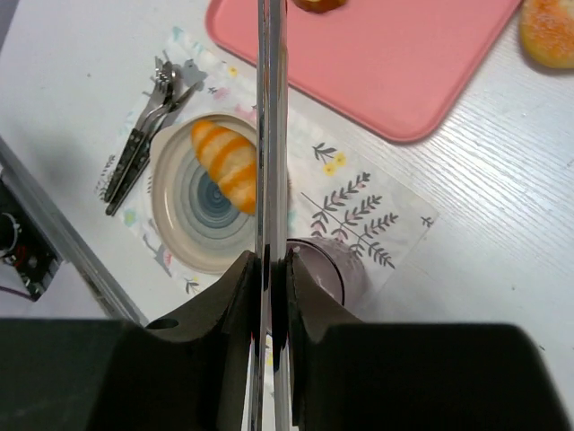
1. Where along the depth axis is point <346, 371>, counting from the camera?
~1.4 in
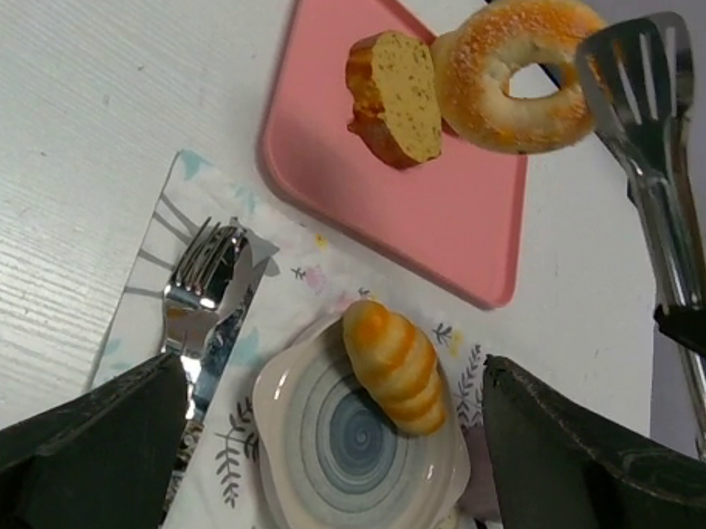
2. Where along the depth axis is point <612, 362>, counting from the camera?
~29.7 in
